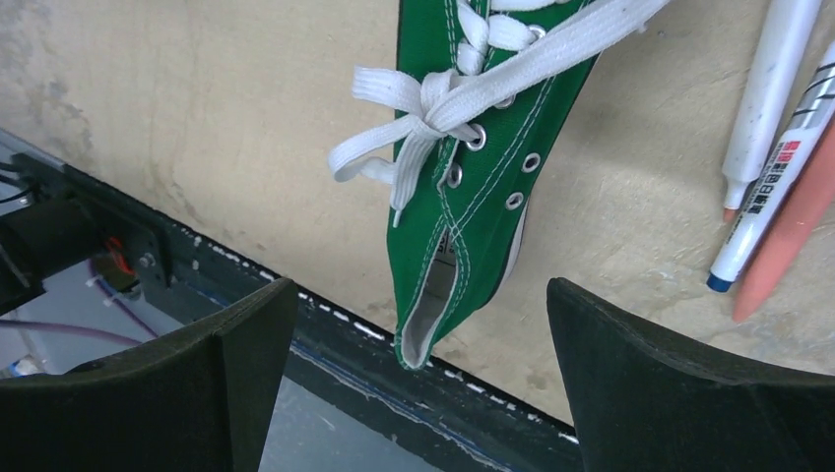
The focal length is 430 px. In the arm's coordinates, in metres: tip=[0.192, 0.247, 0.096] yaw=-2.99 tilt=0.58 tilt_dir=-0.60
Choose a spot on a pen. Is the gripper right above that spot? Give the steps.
Pen: pixel (812, 113)
Spot straight below the gripper: (447, 255)
Offset right in the picture ≈ 0.109 m
Offset up in the picture ≈ 0.054 m
Picture right, in the arm's axes = (cos(yaw), sin(yaw)) = (cos(-2.99), sin(-2.99)) = (-0.989, -0.151)
Picture up, in the arm's axes = (-sin(yaw), cos(yaw)) = (0.151, -0.989)
Move = offset right × picture right + offset up × picture up = 0.109 × (-0.989, -0.151) + 0.054 × (0.151, -0.989) = (-0.100, -0.070) m
Target = tip + move = (0.192, 0.247) + (-0.100, -0.070) = (0.092, 0.177) m
Distance to move = √((-0.100)² + (-0.070)²) = 0.122 m
Lined up (within 0.02 m)? 0.122 ≥ 0.02, so no
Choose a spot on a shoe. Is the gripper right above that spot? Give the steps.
Shoe: pixel (496, 56)
Spot straight below the gripper: (447, 255)
Offset right in the picture ≈ 0.012 m
Offset up in the picture ≈ 0.072 m
Picture right, in the arm's axes = (cos(yaw), sin(yaw)) = (cos(-2.99), sin(-2.99)) = (-0.989, -0.151)
Picture up, in the arm's axes = (-sin(yaw), cos(yaw)) = (0.151, -0.989)
Move = offset right × picture right + offset up × picture up = 0.012 × (-0.989, -0.151) + 0.072 × (0.151, -0.989) = (-0.001, -0.073) m
Target = tip + move = (0.192, 0.247) + (-0.001, -0.073) = (0.191, 0.174) m
Distance to move = √((-0.001)² + (-0.073)²) = 0.073 m
Lined up (within 0.02 m)? 0.073 ≥ 0.02, so no
